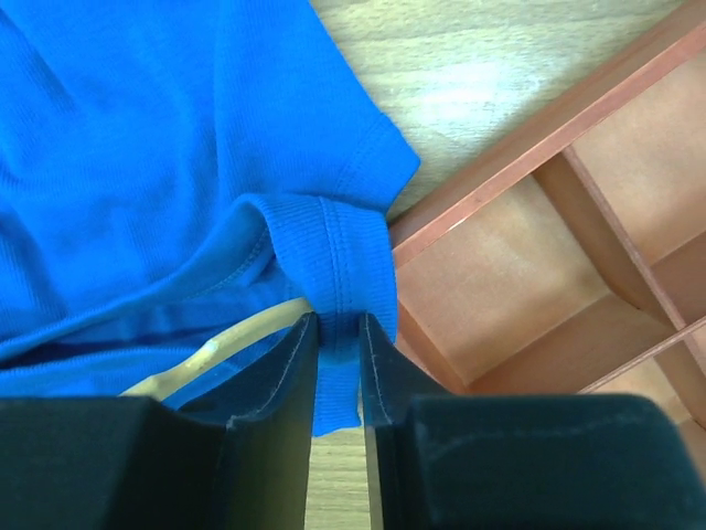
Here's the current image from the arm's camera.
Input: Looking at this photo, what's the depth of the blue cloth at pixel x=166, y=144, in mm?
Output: 184
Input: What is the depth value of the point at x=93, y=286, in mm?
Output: 201
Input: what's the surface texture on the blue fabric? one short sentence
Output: It has a fine ribbed knit texture.
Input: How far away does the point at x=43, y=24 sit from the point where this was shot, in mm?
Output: 161
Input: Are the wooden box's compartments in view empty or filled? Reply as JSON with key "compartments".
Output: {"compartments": "empty"}
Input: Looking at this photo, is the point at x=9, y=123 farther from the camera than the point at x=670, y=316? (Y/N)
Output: Y
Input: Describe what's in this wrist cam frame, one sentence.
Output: A dark two-finger gripper is at the edge of a blue garment with a pale yellow curved piece by it, next to a divided wooden box on a wood-grain surface.
